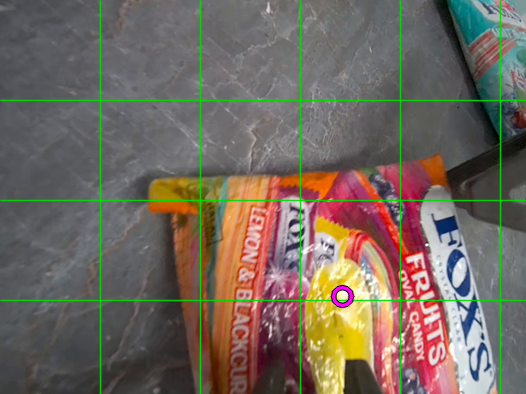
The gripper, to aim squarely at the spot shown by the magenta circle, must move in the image up.
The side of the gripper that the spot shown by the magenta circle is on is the right.
